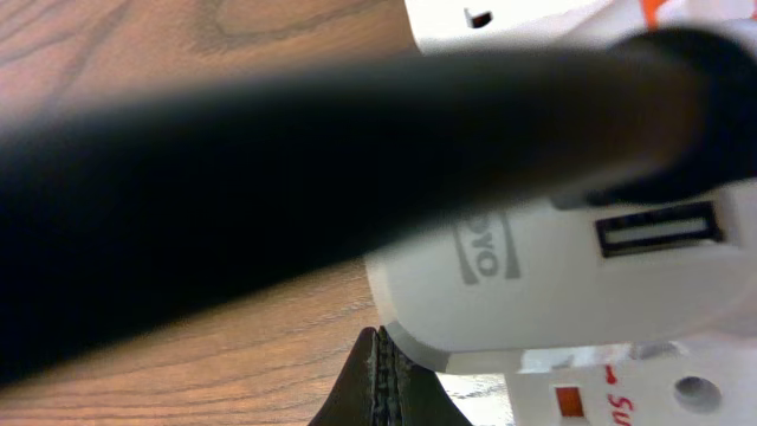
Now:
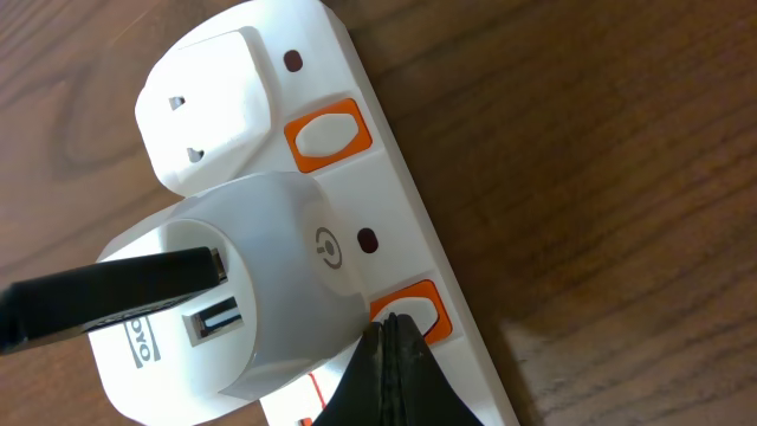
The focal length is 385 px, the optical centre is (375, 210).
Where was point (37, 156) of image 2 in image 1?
[177, 21]
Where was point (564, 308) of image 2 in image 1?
out of view
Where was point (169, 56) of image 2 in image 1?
out of view
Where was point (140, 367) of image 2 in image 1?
[472, 284]
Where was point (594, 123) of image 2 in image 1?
out of view
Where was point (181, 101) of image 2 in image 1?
out of view
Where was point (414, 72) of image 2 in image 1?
out of view
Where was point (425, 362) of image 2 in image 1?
on the gripper
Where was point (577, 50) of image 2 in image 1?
out of view
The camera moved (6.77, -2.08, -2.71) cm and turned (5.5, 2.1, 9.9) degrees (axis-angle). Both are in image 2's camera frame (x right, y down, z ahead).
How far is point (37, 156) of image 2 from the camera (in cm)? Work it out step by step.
In image 1: (177, 21)
Lens distortion: small
With the camera's turn undone = (177, 21) rotated by (-5.5, -2.1, -9.9) degrees = (140, 98)
Disparity in x = 140 - 37 = 103 px
Pixels from centre = 140 - 375 = -235 px
Depth = (focal length · move right - pixels from centre · move ahead) / disparity = (385 · 6.77 - (-235) · (-2.71)) / 103 = (2606.45 - 636.85) / 103 = 1969.6 / 103 = 19.1 cm
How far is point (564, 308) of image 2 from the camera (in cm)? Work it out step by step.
In image 1: out of view, so can't triangulate
Depth by eye ≈ 10.8 cm
